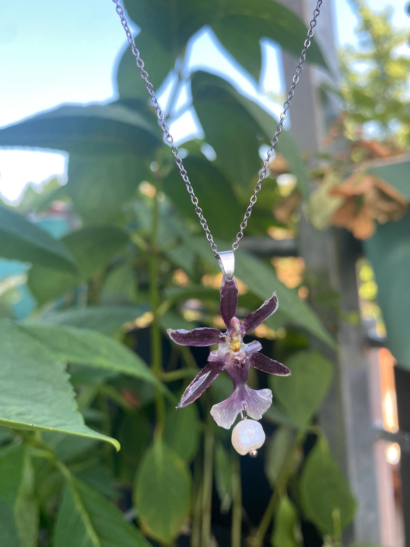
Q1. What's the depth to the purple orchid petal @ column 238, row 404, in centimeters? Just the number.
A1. 17

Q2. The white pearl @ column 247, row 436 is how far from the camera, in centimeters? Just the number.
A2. 16

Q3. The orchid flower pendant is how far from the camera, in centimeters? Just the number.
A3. 17

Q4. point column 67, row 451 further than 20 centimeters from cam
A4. Yes.

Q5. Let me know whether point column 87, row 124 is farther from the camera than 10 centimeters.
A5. Yes.

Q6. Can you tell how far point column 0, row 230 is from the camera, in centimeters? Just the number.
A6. 22

